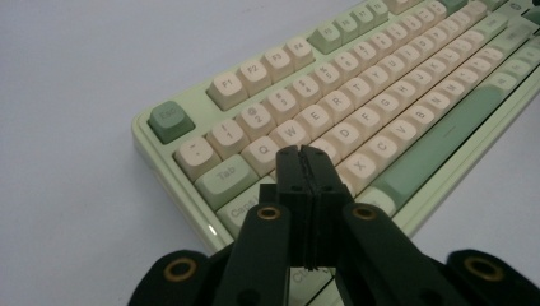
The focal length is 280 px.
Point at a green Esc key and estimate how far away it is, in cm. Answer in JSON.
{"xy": [170, 121], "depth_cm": 14.3}
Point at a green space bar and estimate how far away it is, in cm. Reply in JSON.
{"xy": [405, 175], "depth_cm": 14.2}
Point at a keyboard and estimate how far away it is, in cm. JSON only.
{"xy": [396, 88], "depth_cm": 17.6}
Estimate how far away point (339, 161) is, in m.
0.148
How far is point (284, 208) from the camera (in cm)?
7.2
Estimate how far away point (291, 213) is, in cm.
7.7
